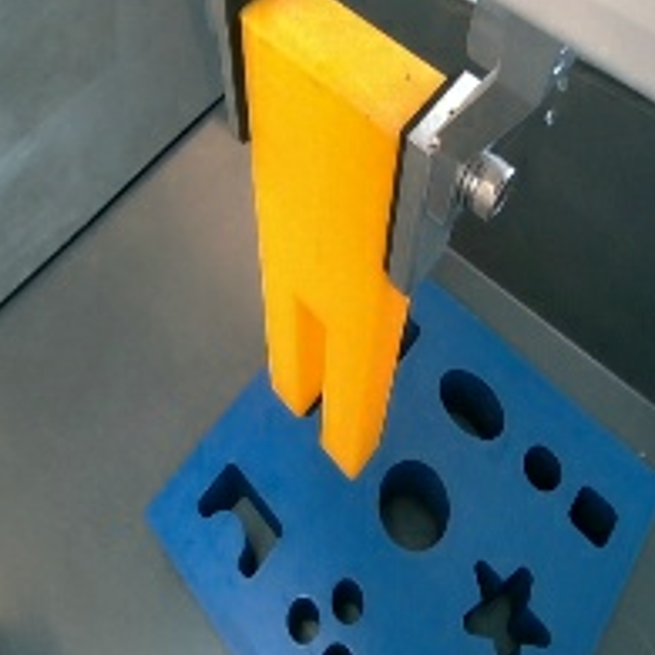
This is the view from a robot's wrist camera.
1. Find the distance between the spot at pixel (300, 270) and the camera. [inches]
The camera is 6.6 inches from the spot at pixel (300, 270).
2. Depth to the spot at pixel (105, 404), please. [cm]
41.5 centimetres from the camera.
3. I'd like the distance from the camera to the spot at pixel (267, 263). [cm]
The spot at pixel (267, 263) sits about 18.2 centimetres away.
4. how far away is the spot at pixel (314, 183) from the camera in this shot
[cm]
Estimated at 13.8 centimetres.
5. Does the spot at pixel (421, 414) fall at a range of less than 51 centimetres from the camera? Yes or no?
Yes
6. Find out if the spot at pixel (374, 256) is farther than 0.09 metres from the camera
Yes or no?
Yes
